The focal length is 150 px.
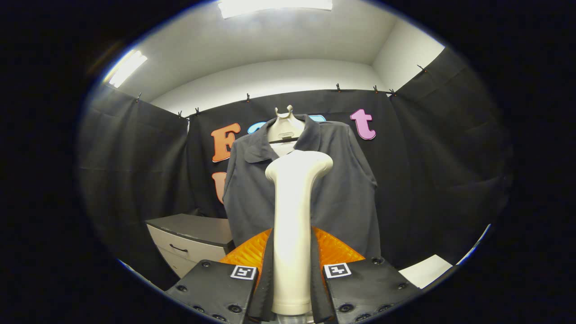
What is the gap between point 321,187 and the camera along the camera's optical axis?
39.4cm

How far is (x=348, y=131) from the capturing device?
0.425 metres

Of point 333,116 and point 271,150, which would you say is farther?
point 333,116

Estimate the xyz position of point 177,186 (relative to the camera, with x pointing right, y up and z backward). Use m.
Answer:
(-0.964, -0.177, -0.968)

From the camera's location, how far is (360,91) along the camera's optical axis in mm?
1099

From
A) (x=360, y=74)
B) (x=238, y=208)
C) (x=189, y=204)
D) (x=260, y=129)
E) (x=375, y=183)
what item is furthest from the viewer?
(x=360, y=74)

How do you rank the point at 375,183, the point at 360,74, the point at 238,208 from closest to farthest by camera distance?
the point at 375,183 < the point at 238,208 < the point at 360,74

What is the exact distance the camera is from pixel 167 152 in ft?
2.993

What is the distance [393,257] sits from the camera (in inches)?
31.45

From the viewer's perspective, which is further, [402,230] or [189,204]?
[189,204]

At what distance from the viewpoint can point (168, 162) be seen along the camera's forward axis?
0.907 m

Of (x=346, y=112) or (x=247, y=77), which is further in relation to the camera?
(x=247, y=77)

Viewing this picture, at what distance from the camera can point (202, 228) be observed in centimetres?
50.6

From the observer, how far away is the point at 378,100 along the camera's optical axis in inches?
41.98

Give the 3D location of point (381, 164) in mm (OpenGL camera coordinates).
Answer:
(692, 34, -990)

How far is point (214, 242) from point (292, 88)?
1532 mm

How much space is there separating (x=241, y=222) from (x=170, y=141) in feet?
3.856

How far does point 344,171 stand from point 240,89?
5.147ft

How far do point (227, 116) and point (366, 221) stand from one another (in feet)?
4.422

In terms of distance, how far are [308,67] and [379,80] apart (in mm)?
948

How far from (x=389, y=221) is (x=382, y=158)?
0.577 meters

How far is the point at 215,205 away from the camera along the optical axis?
1.109 metres

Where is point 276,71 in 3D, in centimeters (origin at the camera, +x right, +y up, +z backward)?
(-18.8, 132.7, -139.8)
